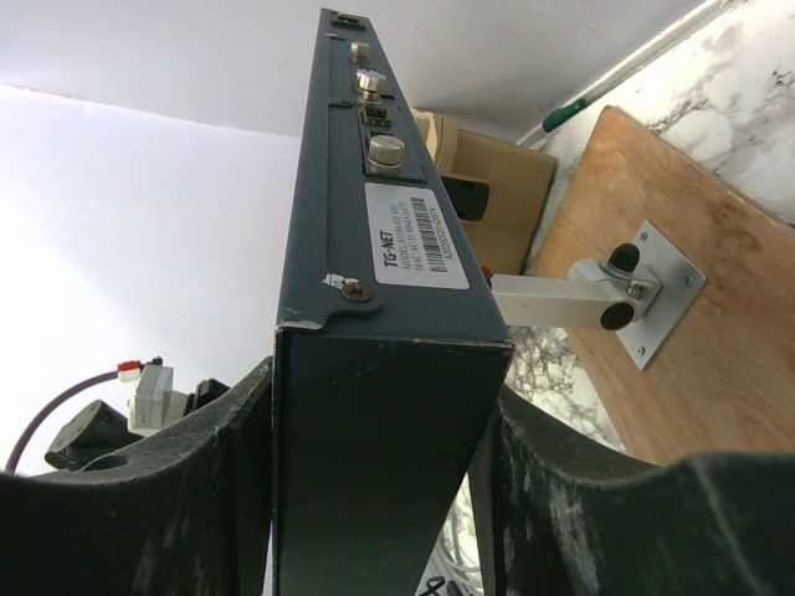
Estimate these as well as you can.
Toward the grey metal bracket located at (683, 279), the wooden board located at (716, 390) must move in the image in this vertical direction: up.
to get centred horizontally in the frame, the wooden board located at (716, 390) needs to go left.
